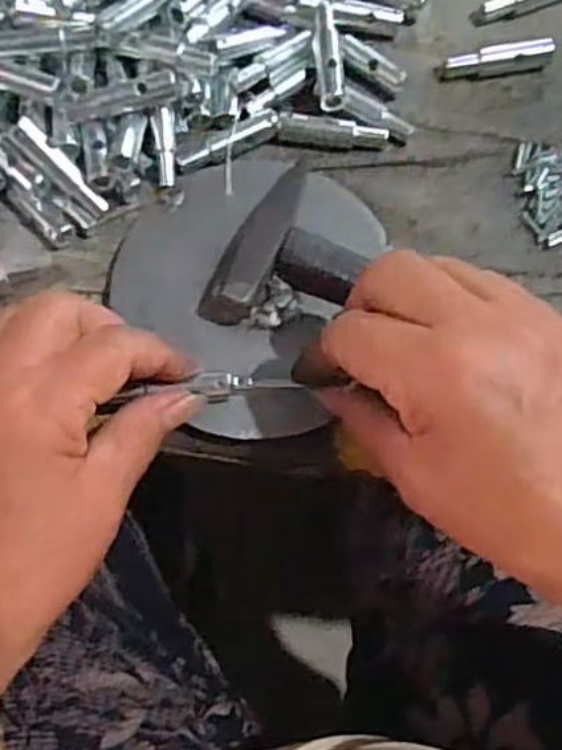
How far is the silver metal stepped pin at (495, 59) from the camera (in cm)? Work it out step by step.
Edge pixels: (436, 69), (555, 52)
Physical size ≈ 5.6 cm
Size in pixels = √((555 - 436)² + (69 - 52)²) = 120 px
Focal length ≈ 810 px
Distance = focal length · physical size / size in pixels = 810 · 5.6 / 120 = 37.8 cm
